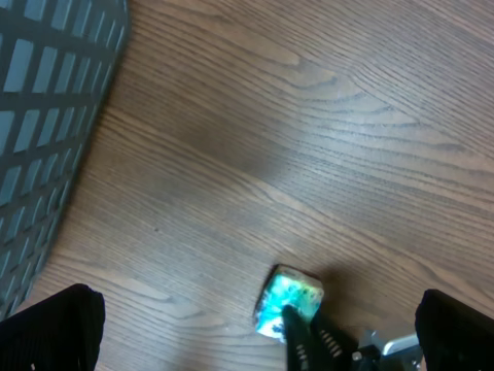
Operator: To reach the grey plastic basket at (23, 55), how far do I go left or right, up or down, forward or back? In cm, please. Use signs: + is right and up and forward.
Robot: -11.3, 5.9, 10.0
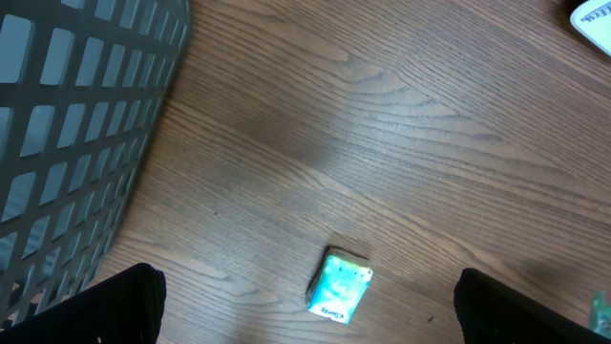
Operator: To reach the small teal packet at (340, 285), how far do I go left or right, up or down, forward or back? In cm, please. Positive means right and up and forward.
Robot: 3.7, -18.7, 17.9
